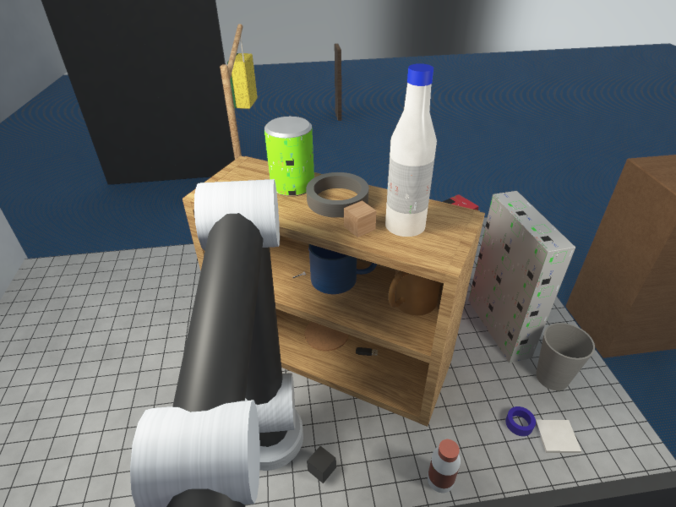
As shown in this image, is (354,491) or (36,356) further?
(36,356)

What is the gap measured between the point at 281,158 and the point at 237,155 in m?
0.320

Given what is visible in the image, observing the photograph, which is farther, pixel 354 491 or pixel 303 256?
pixel 303 256

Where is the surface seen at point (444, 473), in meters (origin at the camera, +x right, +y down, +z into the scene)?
(0.161, 0.333, 0.710)

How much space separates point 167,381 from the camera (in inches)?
36.13

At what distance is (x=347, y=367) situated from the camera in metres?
0.919

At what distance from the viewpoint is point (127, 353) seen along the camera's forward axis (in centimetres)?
97.2

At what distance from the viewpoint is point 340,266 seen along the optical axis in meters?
0.798

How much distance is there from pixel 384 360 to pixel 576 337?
0.364m

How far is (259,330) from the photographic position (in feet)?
2.154

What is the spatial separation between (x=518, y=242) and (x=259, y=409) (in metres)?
0.530

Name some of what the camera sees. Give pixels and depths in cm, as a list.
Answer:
- block (321,464): 75.2 cm
- bottle (444,466): 70.5 cm
- cup (558,365): 84.2 cm
- can (290,154): 72.1 cm

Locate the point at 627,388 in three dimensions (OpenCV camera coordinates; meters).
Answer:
(1.133, 0.528, 1.836)

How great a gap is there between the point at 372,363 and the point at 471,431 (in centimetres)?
21.8

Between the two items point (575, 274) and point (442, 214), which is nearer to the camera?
point (442, 214)

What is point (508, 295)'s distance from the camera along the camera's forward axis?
0.908m

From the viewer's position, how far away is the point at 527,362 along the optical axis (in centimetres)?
94.6

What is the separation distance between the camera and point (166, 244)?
2.578 m
